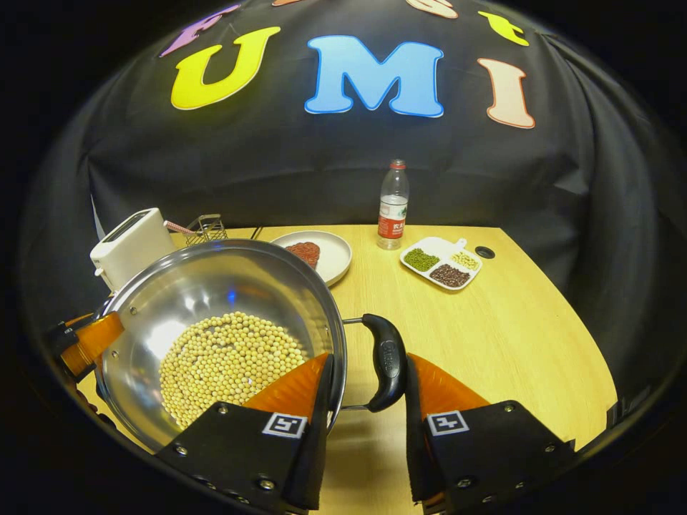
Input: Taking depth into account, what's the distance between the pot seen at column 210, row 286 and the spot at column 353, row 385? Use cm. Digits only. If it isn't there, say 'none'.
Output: 22.4
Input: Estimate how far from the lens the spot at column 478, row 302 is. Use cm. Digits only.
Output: 37.2
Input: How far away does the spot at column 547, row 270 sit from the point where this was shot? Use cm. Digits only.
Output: 60.0
